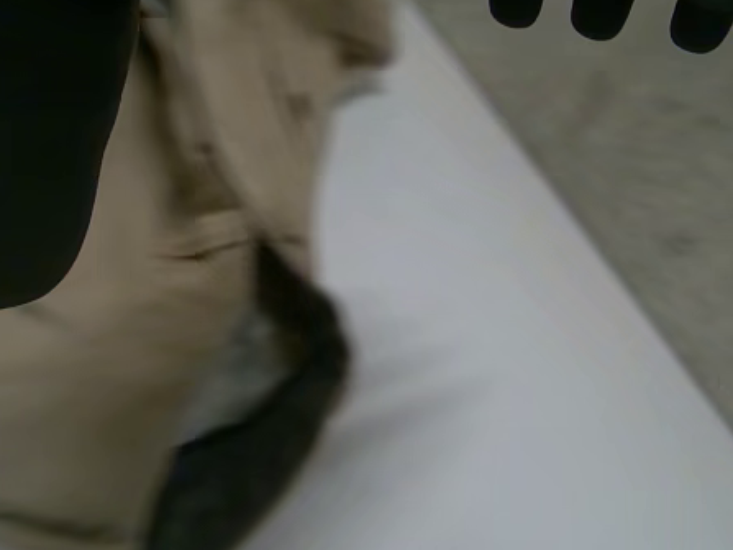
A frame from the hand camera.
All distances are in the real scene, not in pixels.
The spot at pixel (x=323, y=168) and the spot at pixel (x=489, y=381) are 17.6cm apart.
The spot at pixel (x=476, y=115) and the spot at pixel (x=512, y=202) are 14.8cm apart.
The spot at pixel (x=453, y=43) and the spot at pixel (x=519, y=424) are 53.1cm apart.
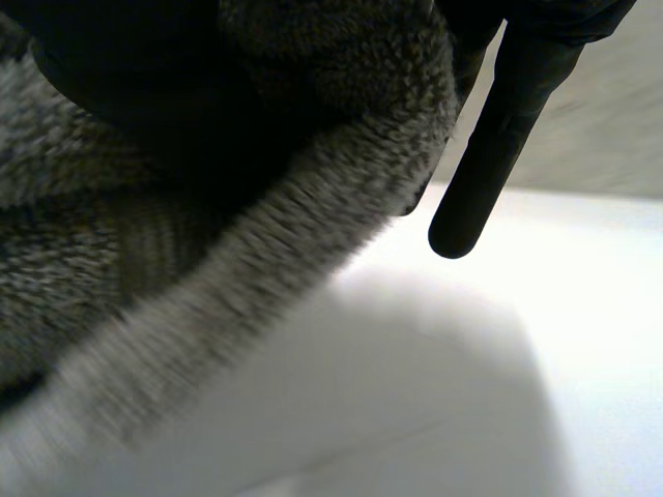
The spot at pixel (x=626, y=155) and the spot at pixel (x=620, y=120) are 4.5cm apart.
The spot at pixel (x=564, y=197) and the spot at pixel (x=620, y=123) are 12.2cm apart.
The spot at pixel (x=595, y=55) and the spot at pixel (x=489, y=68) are 11.9cm apart.
